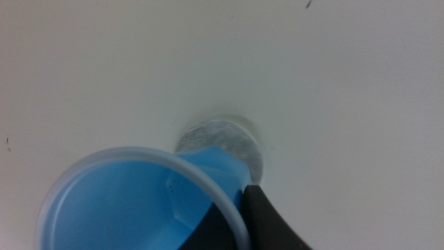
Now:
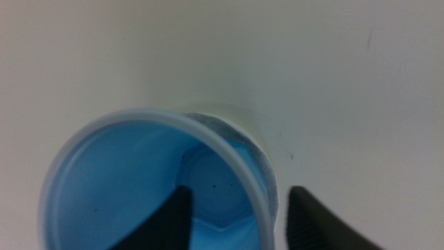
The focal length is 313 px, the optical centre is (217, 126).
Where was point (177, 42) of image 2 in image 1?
[218, 83]
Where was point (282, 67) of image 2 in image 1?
[273, 102]
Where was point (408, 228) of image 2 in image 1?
[332, 192]
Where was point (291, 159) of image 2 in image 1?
[274, 151]
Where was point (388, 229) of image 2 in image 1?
[322, 192]
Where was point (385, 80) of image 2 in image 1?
[325, 113]
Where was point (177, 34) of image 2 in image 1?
[218, 79]
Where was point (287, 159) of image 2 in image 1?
[272, 151]
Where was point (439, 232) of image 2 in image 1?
[349, 196]
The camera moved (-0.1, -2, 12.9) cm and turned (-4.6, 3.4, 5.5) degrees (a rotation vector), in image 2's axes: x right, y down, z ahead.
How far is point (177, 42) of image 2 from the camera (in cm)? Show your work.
In image 1: (218, 83)
Lens distortion: small
Corrected for the turn = (218, 83) rotated by (4.6, -3.4, -5.5) degrees = (194, 58)
Disparity in x = 194 − 177 = 17 px
Pixels from centre = 194 − 217 = -23 px
Depth = (focal length × move right − pixels from centre × move ahead) ÷ disparity = (313 × (-0.1) − (-23) × 12.9) ÷ 17 = (-31.3 − (-296.7)) ÷ 17 = 265.4 ÷ 17 = 15.6 cm
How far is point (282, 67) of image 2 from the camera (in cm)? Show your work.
In image 1: (273, 102)
Lens distortion: small
Corrected for the turn = (273, 102) rotated by (4.6, -3.4, -5.5) degrees = (251, 72)
Disparity in x = 251 − 282 = -31 px
Pixels from centre = 251 − 217 = 34 px
Depth = (focal length × move right − pixels from centre × move ahead) ÷ disparity = (313 × (-0.1) − 34 × 12.9) ÷ (-31) = (-31.3 − 438.6) ÷ (-31) = -469.9 ÷ (-31) = 15.2 cm
